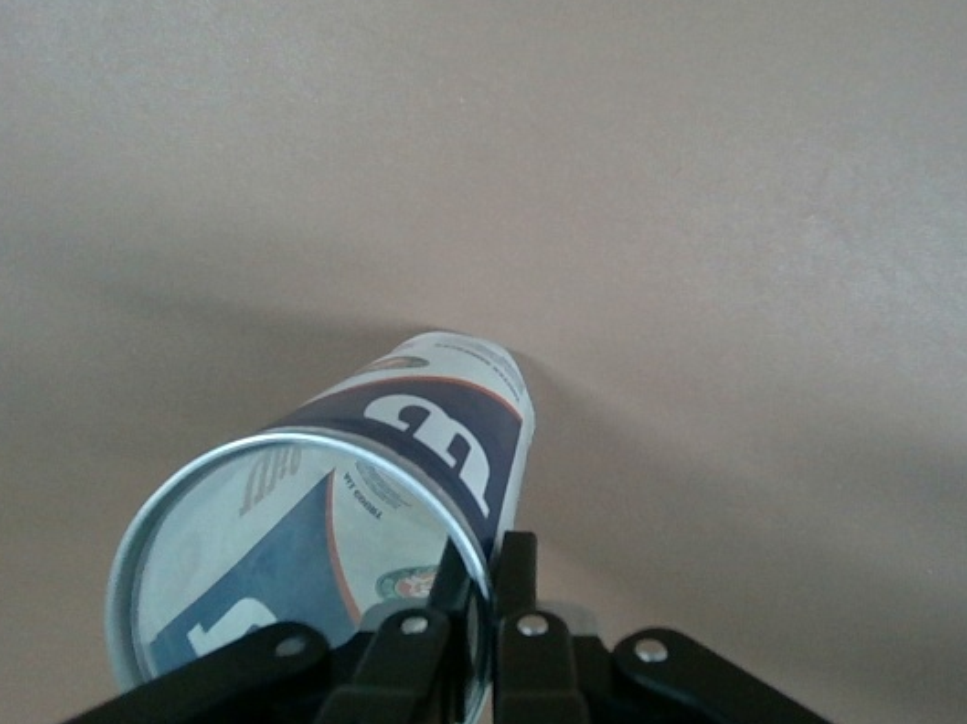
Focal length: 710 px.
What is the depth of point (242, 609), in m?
0.167
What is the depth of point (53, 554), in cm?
34.8
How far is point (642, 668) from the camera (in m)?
0.108
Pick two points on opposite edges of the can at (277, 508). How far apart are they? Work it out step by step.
Actual size: about 7.1 cm
Edge pixels: (159, 489), (498, 545)
Size in the image = sqrt((498 - 159)^2 + (545 - 489)^2) = 344 px
